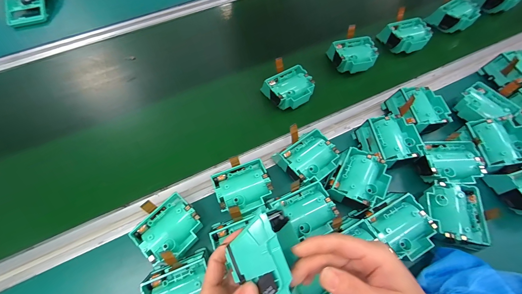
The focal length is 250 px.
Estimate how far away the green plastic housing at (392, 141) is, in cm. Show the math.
Edge pixels: (361, 149), (416, 128)
Actual size ≈ 9.2 cm
Apparent size = √((416 − 361)² + (149 − 128)²) = 59 px
Depth = focal length × actual size ÷ apparent size = 250 × 9.2 ÷ 59 = 39.0 cm
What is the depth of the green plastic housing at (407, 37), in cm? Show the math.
Edge pixels: (380, 41), (431, 29)
Actual size ≈ 10.7 cm
Apparent size = √((431 − 380)² + (41 − 29)²) = 52 px
Depth = focal length × actual size ÷ apparent size = 250 × 10.7 ÷ 52 = 51.4 cm
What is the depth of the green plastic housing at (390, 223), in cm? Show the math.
Edge pixels: (352, 211), (434, 247)
Actual size ≈ 11.4 cm
Apparent size = √((434 − 352)² + (247 − 211)²) = 90 px
Depth = focal length × actual size ÷ apparent size = 250 × 11.4 ÷ 90 = 31.7 cm
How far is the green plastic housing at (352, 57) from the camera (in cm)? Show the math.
Edge pixels: (326, 53), (379, 53)
Actual size ≈ 10.3 cm
Apparent size = 379 − 326 = 53 px
Depth = focal length × actual size ÷ apparent size = 250 × 10.3 ÷ 53 = 48.6 cm
